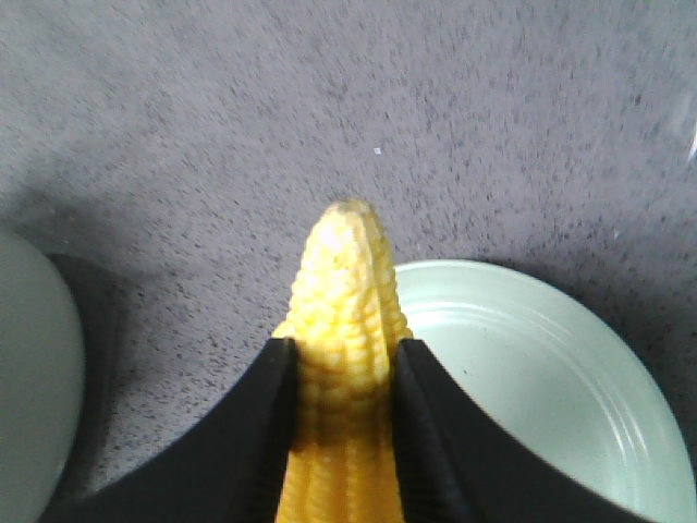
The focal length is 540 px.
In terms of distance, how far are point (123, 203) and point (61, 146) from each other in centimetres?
9.3

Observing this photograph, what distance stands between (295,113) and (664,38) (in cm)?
22.5

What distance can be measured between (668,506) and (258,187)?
0.276 m

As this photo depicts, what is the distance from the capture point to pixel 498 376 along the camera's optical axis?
0.848 ft

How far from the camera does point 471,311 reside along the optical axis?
0.266 m

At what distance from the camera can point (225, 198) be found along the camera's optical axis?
0.368 meters

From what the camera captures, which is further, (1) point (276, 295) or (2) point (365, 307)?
(1) point (276, 295)

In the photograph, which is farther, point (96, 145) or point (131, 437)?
point (96, 145)

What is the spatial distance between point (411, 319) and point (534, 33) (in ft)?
0.635

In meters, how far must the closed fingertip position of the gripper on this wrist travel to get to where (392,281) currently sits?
0.024

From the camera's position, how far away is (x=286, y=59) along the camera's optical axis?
39.2cm

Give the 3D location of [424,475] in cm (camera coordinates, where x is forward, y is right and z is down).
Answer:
(8.8, 1.2, 3.7)

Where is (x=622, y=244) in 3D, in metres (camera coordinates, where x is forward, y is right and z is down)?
(0.270, 0.134, 0.000)

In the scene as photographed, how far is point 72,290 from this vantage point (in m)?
0.383

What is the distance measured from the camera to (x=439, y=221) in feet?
1.005

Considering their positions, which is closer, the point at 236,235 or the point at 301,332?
the point at 301,332

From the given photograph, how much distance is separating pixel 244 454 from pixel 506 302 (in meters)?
0.206

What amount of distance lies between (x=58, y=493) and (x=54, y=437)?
5.9cm

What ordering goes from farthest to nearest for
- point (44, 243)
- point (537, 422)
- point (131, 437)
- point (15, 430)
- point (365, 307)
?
point (44, 243) > point (131, 437) > point (15, 430) > point (537, 422) > point (365, 307)

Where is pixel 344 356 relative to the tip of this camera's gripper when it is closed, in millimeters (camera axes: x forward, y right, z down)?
(-7, -1, -7)

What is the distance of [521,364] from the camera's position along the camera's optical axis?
253mm

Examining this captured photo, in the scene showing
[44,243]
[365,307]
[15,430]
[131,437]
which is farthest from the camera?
[44,243]

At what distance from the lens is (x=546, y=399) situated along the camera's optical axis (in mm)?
244

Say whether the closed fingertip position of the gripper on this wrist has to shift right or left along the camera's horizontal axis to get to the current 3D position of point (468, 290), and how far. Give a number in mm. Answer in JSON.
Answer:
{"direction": "right", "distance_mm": 58}

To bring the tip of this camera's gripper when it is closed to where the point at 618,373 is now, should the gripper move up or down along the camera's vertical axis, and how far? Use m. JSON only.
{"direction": "down", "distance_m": 0.024}

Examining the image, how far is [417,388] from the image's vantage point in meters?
0.095

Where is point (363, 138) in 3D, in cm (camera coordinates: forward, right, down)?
(34.6, 0.8, -6.8)
